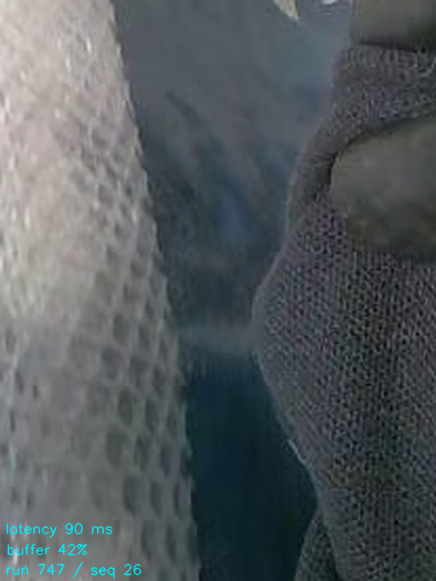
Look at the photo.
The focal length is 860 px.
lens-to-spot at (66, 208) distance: 20.1cm
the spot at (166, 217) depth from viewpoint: 25.1cm
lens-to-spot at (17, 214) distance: 18.2cm
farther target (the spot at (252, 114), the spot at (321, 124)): the spot at (252, 114)
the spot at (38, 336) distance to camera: 17.4cm
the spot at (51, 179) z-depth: 20.0cm
